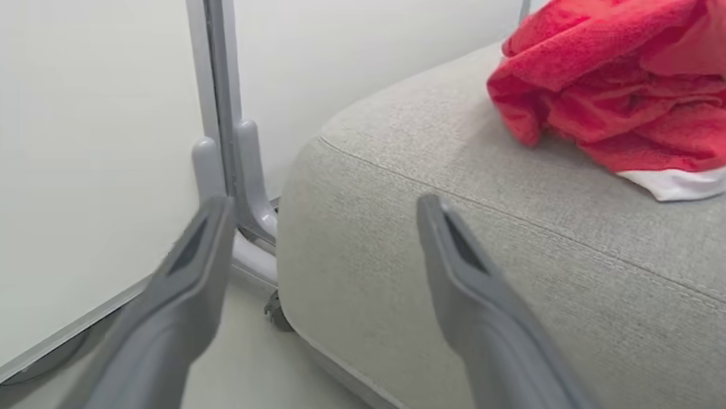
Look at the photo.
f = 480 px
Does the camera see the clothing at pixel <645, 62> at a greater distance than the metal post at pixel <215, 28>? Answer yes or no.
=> no
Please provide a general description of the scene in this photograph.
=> The photograph shows a grey upholstered piece of furniture with a crumpled red and white fabric item resting on it. White panels with grey metal framing stand behind it and to the left on a pale floor. Two grey gripper fingers extend into the view from the bottom edge.
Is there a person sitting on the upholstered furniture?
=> No, nobody is sitting there.
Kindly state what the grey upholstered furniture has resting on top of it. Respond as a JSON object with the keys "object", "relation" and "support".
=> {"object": "crumpled red and white fabric", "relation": "on", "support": "grey upholstered furniture"}
